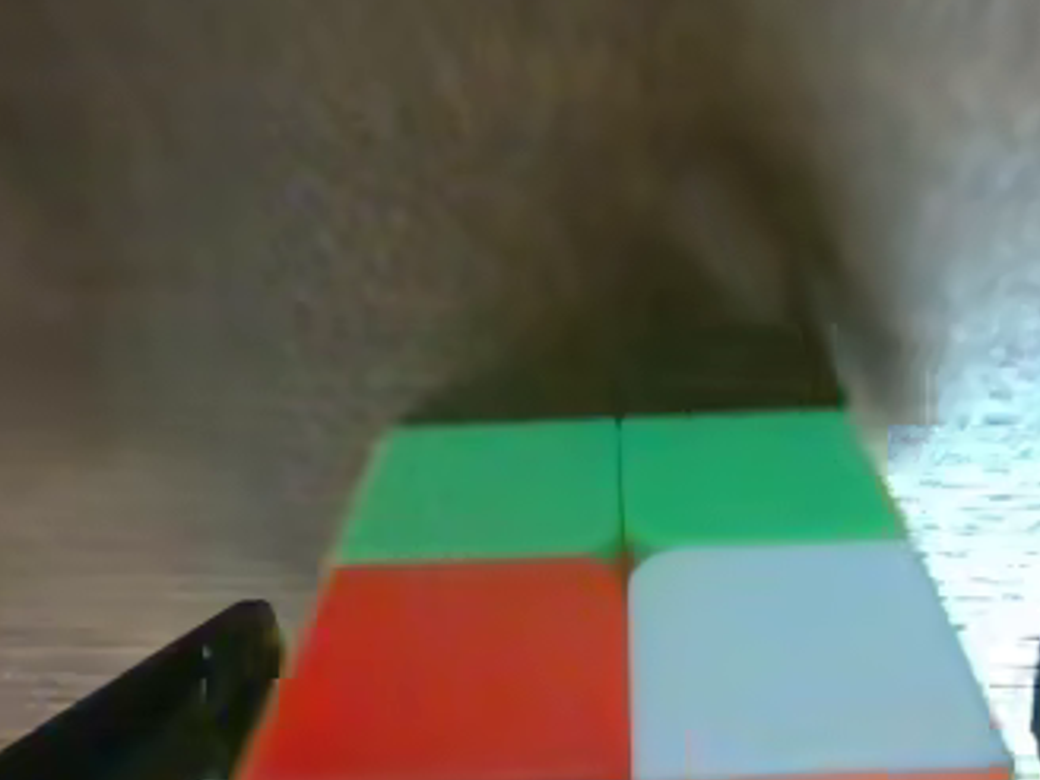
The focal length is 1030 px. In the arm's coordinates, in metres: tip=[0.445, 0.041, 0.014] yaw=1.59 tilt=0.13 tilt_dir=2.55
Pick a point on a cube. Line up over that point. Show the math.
Cube: pixel (619, 635)
Going straight down, the gripper lands at: (661, 533)
Offset right in the picture: about -0.005 m
Offset up in the picture: about 0.016 m (measured parallel to the ground, though from here the point appears below the landing spot)
Picture right, in the arm's axes = (cos(yaw), sin(yaw)) = (cos(1.59), sin(1.59)) = (-0.019, 1.000)
Picture up, in the arm's axes = (-sin(yaw), cos(yaw)) = (-1.000, -0.019)
Move = offset right * picture right + offset up * picture up = -0.005 * (-0.019, 1.000) + 0.016 * (-1.000, -0.019) = (-0.016, -0.005) m
Target = tip + move = (0.445, 0.041) + (-0.016, -0.005) = (0.429, 0.036) m
Distance to move = sqrt((-0.016)^2 + (-0.005)^2) = 0.017 m
Already lined up (within 0.02 m)? 0.017 < 0.02, so yes
